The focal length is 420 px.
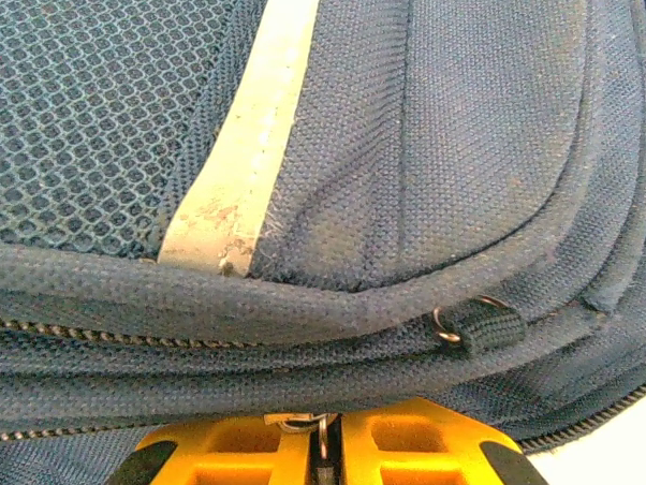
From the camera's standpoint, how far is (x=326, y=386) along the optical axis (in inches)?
2.51

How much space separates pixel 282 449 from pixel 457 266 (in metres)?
0.037

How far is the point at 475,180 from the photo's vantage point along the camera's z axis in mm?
68

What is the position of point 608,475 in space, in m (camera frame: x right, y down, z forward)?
(0.096, 0.078, 0.139)

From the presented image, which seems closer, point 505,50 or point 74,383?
point 74,383

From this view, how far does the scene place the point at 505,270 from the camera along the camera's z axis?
0.210 ft

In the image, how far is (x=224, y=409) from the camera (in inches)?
2.41

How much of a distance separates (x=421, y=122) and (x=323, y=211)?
0.083ft

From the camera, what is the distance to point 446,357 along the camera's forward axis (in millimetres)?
70

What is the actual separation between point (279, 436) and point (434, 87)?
0.065m

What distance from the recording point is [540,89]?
75mm

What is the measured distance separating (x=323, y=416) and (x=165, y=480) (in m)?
0.025

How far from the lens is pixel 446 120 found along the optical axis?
0.236 feet

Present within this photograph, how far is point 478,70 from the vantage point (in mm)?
78

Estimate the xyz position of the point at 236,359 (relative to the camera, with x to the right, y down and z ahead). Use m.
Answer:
(-0.012, 0.017, 0.061)

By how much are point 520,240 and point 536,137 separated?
0.78 inches

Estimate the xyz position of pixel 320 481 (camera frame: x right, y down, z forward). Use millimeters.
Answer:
(0, 39, 69)

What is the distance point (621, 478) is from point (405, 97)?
0.151 metres

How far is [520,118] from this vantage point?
0.242ft

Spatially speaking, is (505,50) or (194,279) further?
(505,50)
